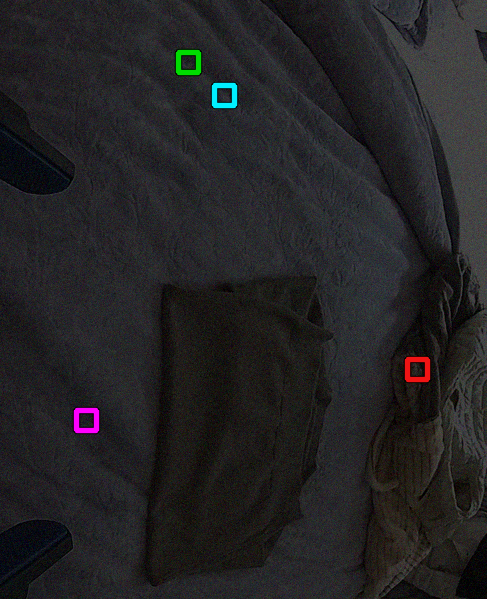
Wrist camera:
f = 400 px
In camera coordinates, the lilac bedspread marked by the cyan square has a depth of 48.7 centimeters.
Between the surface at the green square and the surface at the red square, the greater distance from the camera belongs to the surface at the red square.
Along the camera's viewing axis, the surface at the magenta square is 39.7 centimeters out.
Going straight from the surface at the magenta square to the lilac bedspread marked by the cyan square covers 44.3 centimeters.
